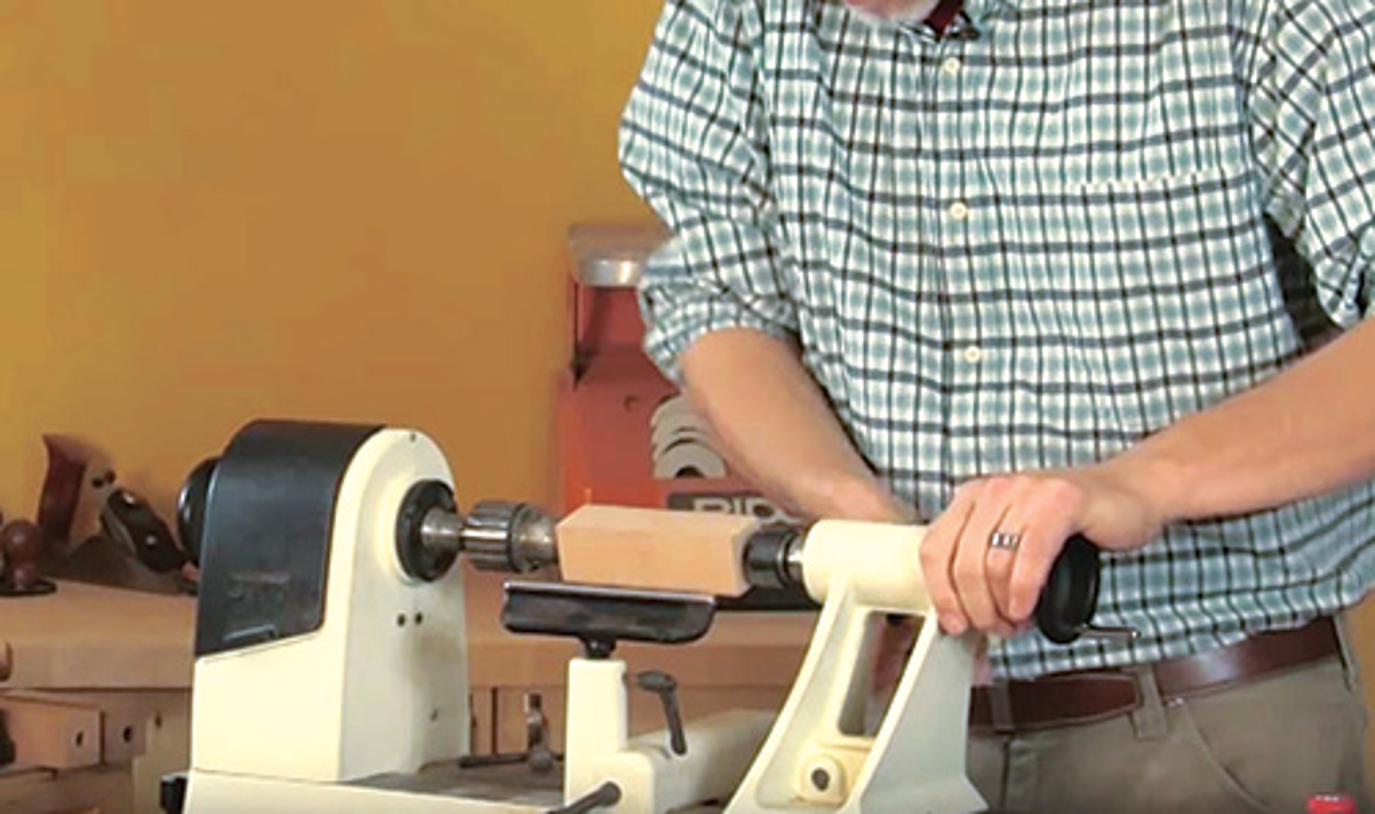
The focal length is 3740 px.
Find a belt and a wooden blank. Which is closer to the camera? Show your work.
Belt: at (1128, 691), depth: about 352.0 cm
Wooden blank: at (655, 548), depth: about 310.5 cm
Compare the depths: 310.5 < 352.0
Closer to the camera: wooden blank
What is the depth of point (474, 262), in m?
5.28
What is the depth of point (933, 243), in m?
3.60
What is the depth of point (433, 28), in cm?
525.5
